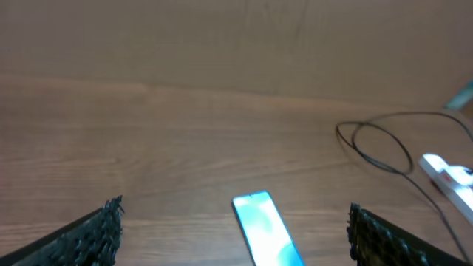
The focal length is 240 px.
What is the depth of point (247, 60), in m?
0.640
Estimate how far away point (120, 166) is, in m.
0.442
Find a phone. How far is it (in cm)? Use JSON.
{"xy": [271, 246], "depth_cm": 38.7}
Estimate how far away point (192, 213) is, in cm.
40.7
